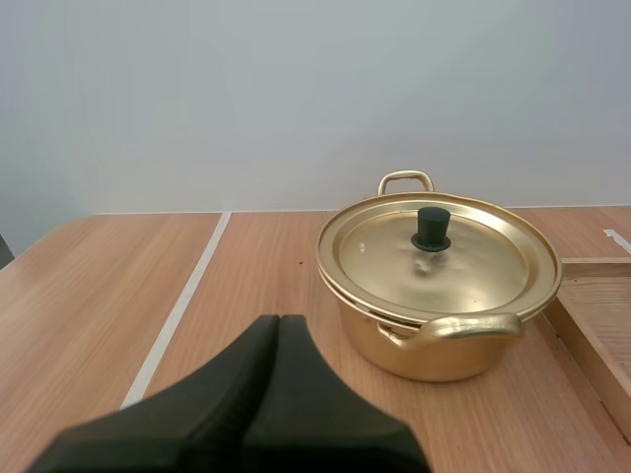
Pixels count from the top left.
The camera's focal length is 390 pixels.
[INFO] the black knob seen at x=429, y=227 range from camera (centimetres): 26.3
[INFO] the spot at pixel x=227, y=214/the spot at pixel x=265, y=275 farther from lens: spot at pixel x=227, y=214
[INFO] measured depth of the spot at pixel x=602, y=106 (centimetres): 41.6
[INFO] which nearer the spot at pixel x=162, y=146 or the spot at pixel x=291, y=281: spot at pixel x=291, y=281
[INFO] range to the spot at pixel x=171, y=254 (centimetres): 41.9
